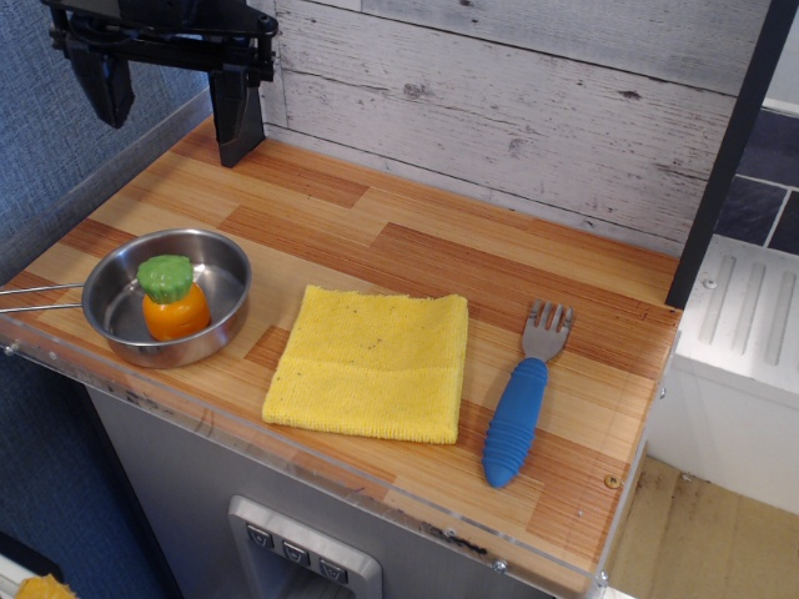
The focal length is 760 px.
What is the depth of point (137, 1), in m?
0.316
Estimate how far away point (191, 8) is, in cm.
33.3
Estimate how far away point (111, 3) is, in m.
0.330
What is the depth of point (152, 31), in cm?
32.5
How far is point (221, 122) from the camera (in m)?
0.367
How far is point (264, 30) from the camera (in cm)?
33.3
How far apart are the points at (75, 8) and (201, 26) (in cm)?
5.4
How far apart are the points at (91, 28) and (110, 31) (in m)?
0.010
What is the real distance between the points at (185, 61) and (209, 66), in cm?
1.1
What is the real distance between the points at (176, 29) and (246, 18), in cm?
3.1
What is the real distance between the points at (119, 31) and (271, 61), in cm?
7.0
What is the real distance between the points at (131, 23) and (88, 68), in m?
0.035
